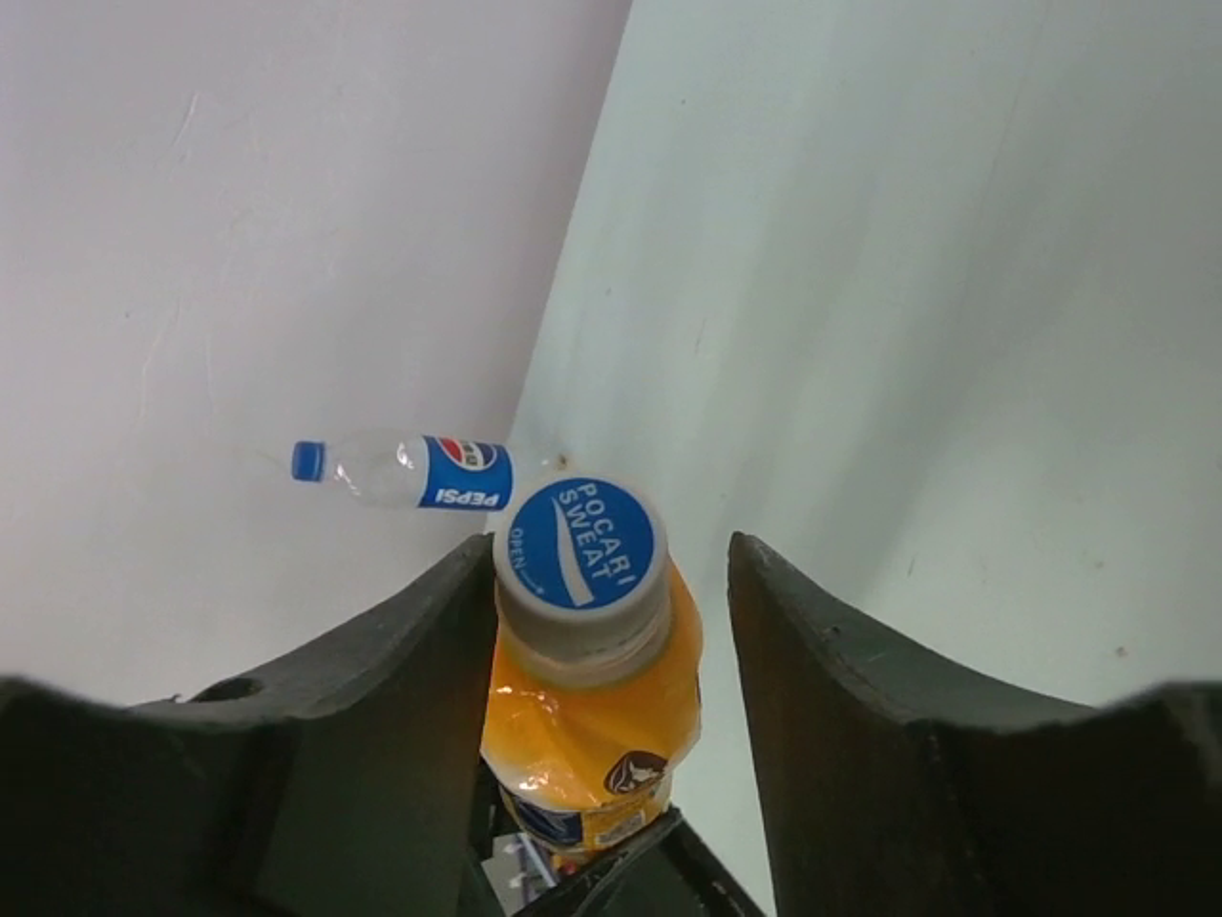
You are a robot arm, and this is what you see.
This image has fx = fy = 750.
Input: In a depth map where nearer surfaces are rendered brighter, which of the blue cap located at x=308, y=453 or the white cap located at x=579, y=543 would appear darker?
Output: the blue cap
Input: Suppose the image were accidentally flipped horizontally. Would the orange bottle located at x=592, y=721 then show up to the right or left of the blue cap located at x=308, y=453?
Output: left
Input: If a zoomed-in crop is centered on the blue cap located at x=308, y=453 and I want it on the orange bottle located at x=592, y=721 instead, which way do I slide the crop, left or right?
Output: right
Input: With a dark bar growing down from the image's top, would the white cap located at x=579, y=543 stay uncovered longer than the orange bottle located at x=592, y=721?
Output: no
